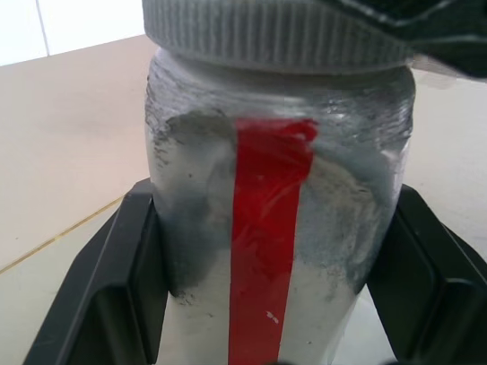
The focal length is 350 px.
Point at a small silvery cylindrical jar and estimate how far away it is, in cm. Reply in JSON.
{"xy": [279, 102], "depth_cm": 5.5}
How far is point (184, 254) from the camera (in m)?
0.071
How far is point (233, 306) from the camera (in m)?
0.073
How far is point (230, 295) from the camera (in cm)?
7.1
